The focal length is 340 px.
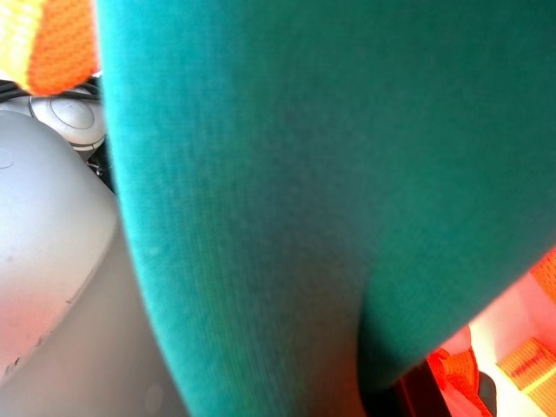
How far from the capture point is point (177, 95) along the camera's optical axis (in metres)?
0.050

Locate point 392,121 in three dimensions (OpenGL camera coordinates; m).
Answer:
(0.019, 0.014, -0.055)

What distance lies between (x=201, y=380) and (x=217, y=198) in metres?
0.031

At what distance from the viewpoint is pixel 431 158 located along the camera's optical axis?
0.056 m

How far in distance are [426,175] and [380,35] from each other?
0.92 inches

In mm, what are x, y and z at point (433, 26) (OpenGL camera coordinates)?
(25, 28, -52)

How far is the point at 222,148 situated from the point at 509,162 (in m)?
0.048

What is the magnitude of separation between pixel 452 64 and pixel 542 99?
1.7cm

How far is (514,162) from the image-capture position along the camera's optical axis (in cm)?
5.8

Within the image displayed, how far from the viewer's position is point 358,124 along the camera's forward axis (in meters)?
0.055

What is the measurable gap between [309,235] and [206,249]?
17 millimetres

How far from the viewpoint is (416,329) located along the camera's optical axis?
63 mm

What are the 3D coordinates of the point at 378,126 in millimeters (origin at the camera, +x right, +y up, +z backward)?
(17, 13, -55)

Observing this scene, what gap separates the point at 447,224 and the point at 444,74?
2.5 centimetres

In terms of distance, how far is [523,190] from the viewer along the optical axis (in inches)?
2.32

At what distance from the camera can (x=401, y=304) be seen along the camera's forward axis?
62 millimetres

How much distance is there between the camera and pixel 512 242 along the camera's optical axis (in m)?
0.061

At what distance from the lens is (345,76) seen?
53mm
